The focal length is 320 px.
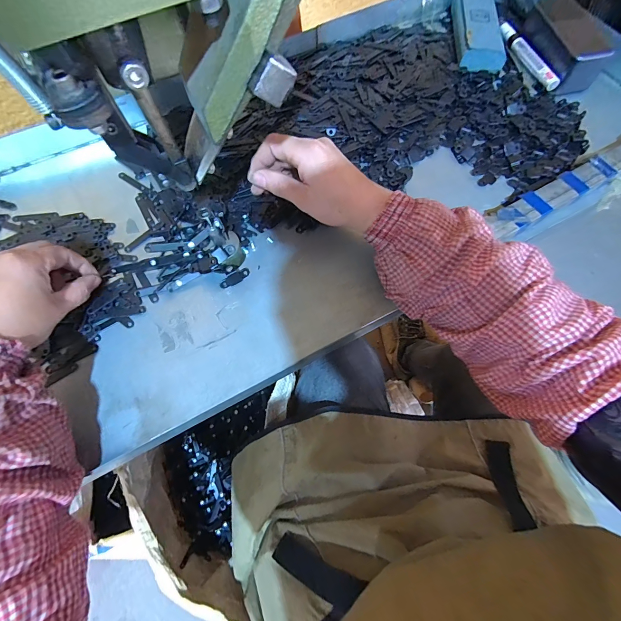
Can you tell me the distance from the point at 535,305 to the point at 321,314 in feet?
0.618

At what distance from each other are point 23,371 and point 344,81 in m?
0.488

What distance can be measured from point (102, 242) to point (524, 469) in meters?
0.653

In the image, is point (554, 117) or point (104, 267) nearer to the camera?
point (104, 267)

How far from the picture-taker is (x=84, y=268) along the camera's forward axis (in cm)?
31.7

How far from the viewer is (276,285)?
0.342 metres

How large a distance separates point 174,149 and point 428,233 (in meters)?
0.211

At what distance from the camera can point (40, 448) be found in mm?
227

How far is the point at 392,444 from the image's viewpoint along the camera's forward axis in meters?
0.474

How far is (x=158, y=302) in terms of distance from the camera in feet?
1.114

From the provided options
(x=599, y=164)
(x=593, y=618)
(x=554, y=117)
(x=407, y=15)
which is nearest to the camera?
(x=593, y=618)

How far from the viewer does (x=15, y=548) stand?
0.203 metres

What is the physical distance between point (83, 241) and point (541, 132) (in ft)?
1.865

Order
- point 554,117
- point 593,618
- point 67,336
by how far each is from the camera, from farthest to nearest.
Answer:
point 554,117 → point 67,336 → point 593,618

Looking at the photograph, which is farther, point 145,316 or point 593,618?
point 145,316

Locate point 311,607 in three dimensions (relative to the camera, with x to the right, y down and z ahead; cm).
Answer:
(0.1, 33.3, 35.3)

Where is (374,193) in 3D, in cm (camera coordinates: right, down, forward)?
(5.9, -10.7, 29.0)

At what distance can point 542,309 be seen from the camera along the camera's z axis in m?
0.259

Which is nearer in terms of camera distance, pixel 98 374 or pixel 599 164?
pixel 98 374

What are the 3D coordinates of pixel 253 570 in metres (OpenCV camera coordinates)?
(-0.084, 0.382, 0.463)

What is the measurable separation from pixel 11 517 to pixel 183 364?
0.499 ft

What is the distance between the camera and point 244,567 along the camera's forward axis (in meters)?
0.467

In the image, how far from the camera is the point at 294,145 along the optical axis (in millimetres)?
281
